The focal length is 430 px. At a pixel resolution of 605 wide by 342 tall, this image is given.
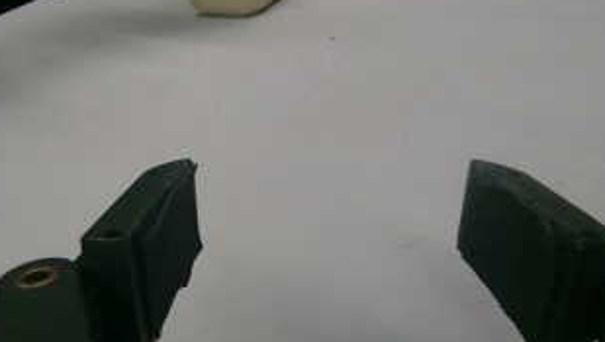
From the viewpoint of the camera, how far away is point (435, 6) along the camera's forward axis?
12.74 inches

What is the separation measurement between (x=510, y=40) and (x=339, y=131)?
5.21 inches

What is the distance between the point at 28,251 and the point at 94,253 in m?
0.157

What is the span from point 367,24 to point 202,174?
0.184 meters

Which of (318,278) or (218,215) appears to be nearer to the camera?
(318,278)

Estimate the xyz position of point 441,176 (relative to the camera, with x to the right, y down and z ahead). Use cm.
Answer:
(6.0, 0.3, 18.4)

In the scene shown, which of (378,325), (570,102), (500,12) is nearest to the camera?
(378,325)

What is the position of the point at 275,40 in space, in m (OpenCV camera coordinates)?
(-0.021, -0.100, 0.326)

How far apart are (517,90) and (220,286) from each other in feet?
0.582

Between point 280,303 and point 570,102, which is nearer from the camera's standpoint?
point 280,303

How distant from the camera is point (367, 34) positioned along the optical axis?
1.004 feet

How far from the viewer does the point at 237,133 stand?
0.773 ft

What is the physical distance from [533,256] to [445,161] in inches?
4.61

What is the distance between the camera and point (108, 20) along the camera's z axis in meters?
0.438

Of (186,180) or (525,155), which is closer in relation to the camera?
(186,180)

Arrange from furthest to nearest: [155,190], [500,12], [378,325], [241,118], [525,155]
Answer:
1. [500,12]
2. [241,118]
3. [525,155]
4. [378,325]
5. [155,190]

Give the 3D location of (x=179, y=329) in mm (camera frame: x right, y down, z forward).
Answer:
(-43, 56, 147)

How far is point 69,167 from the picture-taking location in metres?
0.238

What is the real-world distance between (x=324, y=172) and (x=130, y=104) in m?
0.159

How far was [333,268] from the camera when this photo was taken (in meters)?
0.157

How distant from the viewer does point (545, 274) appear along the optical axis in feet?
0.240

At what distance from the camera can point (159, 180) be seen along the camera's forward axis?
0.286ft

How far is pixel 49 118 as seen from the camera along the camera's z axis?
0.948 ft
